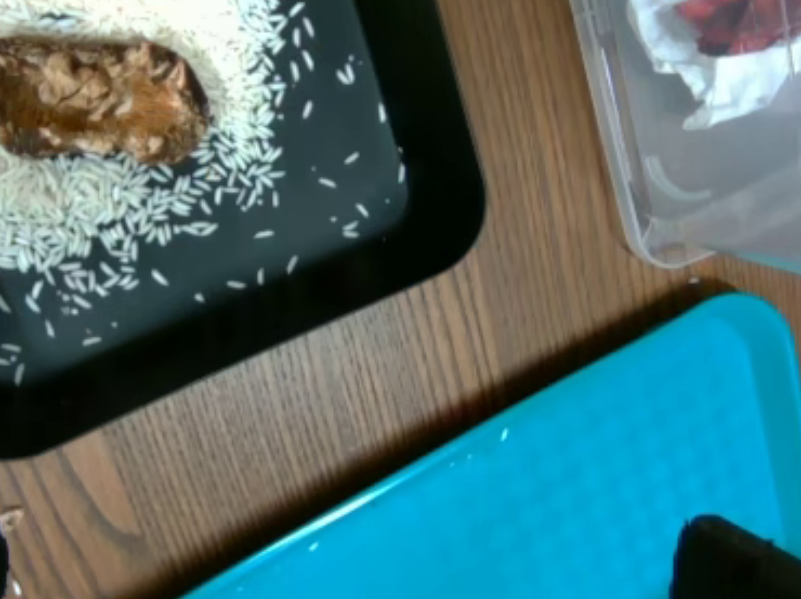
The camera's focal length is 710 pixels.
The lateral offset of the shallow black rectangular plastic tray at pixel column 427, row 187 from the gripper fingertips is 3.2 centimetres right.
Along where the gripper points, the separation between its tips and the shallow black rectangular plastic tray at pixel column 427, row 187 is 18.6 centimetres.
